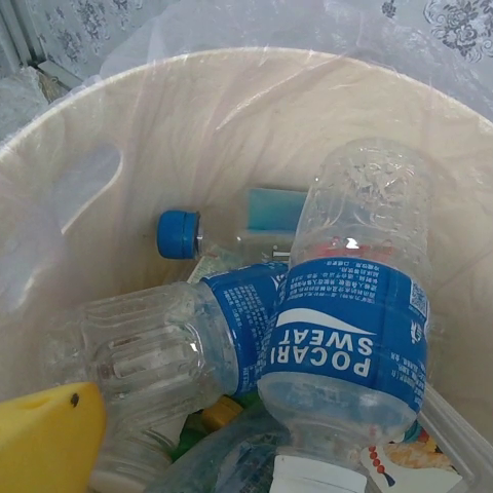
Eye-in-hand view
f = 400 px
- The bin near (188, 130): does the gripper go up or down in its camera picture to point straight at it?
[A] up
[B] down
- A
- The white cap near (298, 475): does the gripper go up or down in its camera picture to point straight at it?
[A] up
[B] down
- B
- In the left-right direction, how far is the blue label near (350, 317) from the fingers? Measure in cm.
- 1.7 centimetres to the right
